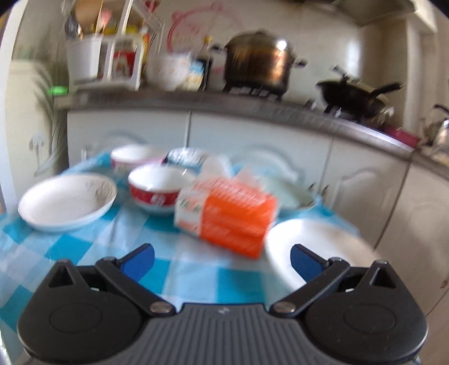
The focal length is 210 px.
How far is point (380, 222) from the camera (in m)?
0.66
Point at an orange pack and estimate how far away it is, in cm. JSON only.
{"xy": [225, 212], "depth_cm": 24.2}
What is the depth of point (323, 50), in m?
0.80
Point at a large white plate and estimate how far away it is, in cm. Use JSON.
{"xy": [63, 203], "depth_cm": 27.7}
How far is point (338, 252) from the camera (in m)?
0.27
